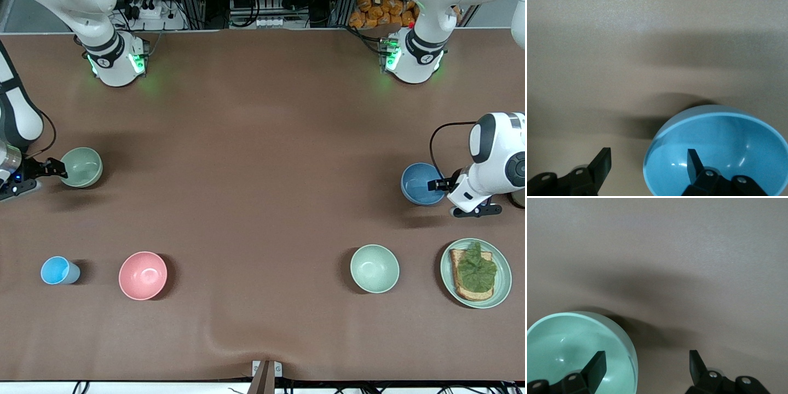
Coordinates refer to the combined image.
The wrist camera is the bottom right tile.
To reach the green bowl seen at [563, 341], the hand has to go left.
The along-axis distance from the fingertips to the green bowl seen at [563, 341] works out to 0.046 metres.
